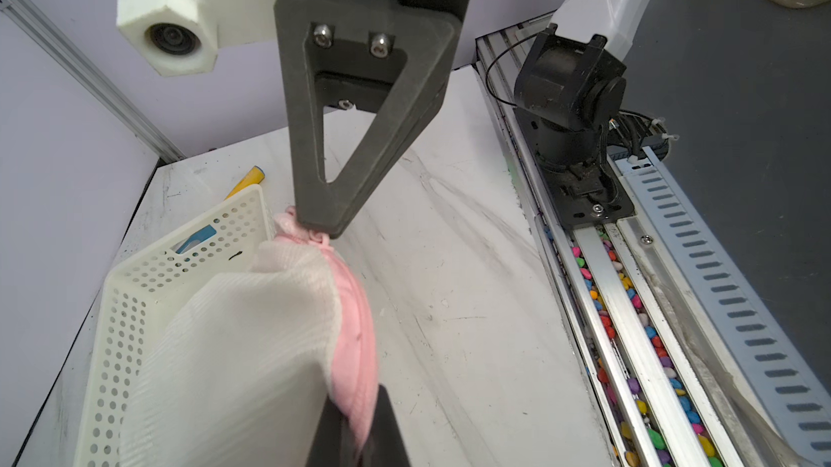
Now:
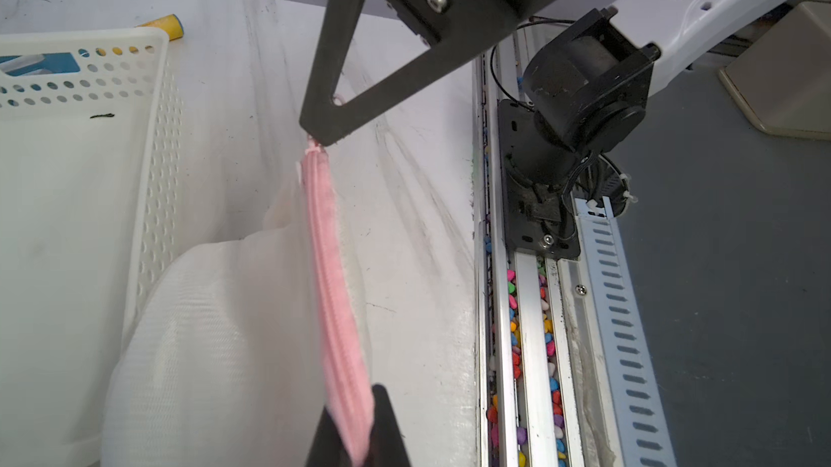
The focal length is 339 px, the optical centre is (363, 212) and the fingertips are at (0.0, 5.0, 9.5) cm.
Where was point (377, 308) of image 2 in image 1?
[469, 319]
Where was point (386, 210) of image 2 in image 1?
[451, 240]
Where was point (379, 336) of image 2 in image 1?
[477, 341]
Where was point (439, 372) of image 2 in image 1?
[539, 353]
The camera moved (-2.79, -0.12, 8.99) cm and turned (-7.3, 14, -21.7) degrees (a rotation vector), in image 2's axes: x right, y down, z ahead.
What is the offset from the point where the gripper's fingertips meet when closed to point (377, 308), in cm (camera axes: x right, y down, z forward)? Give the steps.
Same point in image 1: (469, 319)
Lens distortion: small, but non-square pixels can throw off triangulation
Depth by eye ≈ 29.8 cm
Right of the camera ≈ 1.2 cm
Down from the camera ≈ 7.9 cm
Offset = (right, down, depth) - fingertips = (1.2, 7.9, 29.8) - (0.0, 5.0, 9.5) = (1.2, 2.9, 20.3) cm
Between the fingers? no
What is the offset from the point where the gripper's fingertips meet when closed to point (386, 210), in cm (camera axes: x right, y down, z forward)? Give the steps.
Same point in image 1: (451, 240)
Lens distortion: small
With the camera's turn undone = (451, 240) rotated by (7.3, -14, 21.7) degrees = (360, 212)
Shift in x = 360 - 386 = -26 px
Pixels from centre = 360 - 363 = -3 px
Depth = (focal length * move right - pixels from centre * move ahead) / shift = (339 * (-2.79) - (-3) * 8.99) / (-26) = (-945.81 - (-26.97)) / (-26) = -918.84 / (-26) = 35.3 cm
Right of the camera = (x - centre x) * depth / focal length = (386 - 363) * 35.3 / 339 = 2.4 cm
Down from the camera = (y - centre y) * depth / focal length = (210 - 212) * 35.3 / 339 = -0.2 cm
Offset = (right, down, depth) - fingertips = (2.4, -0.2, 35.3) - (0.0, 5.0, 9.5) = (2.4, -5.2, 25.8) cm
Between the fingers? no
